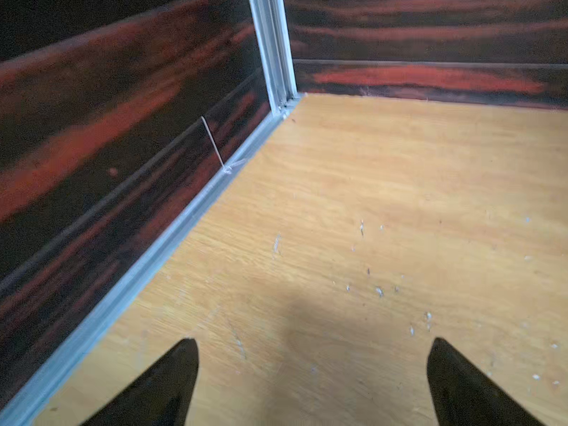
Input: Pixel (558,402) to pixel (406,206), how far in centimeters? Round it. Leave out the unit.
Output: 16
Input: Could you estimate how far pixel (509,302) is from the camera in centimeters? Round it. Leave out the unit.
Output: 16
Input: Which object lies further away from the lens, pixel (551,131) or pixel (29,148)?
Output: pixel (551,131)
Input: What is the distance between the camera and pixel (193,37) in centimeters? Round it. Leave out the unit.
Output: 31
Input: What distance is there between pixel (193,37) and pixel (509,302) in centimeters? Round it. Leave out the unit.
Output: 41
